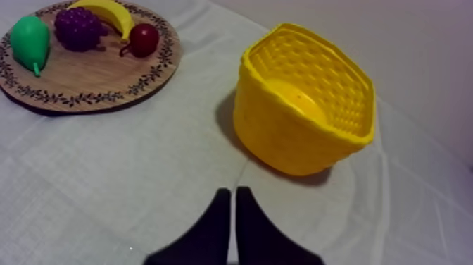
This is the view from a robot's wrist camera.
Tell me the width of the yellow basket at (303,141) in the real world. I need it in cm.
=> around 16.5cm
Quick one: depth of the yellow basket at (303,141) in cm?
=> around 28.2cm
